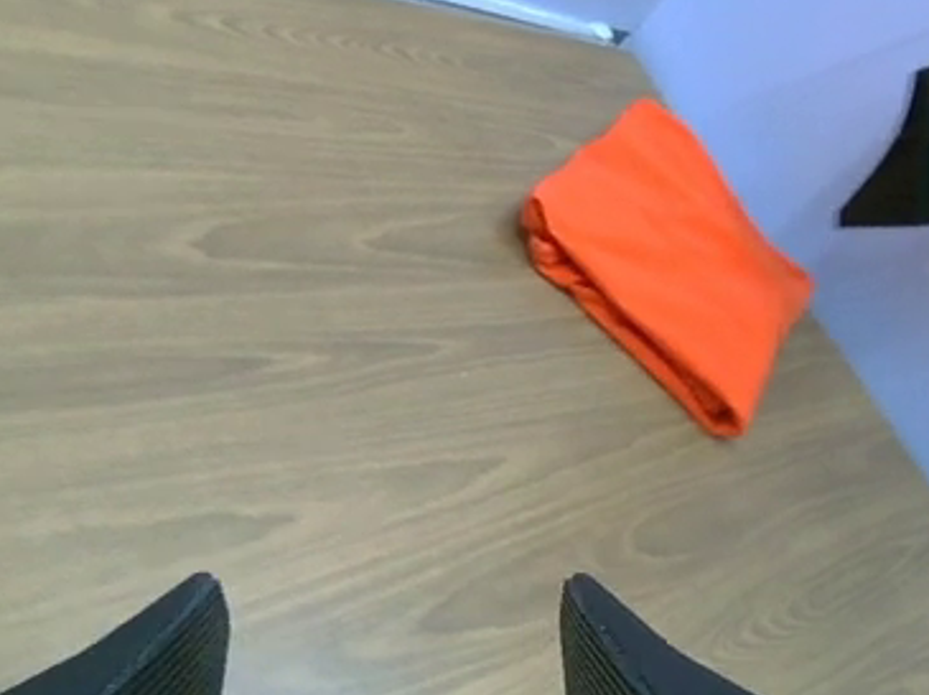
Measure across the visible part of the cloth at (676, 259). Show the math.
True size ≈ 19.5 cm
Endpoints: (570, 159), (774, 351)
Size in the image = sqrt((774 - 570)^2 + (351 - 159)^2) = 280 px
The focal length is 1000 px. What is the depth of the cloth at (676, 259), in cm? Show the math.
Distance = focal length * true size / size in the image = 1000 * 19.5 / 280 = 69.6 cm
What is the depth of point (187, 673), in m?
0.124
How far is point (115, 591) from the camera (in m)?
0.367
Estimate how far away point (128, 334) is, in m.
0.434
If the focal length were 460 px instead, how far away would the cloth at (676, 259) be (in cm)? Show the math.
Distance = focal length * true size / size in the image = 460 * 19.5 / 280 = 32.0 cm
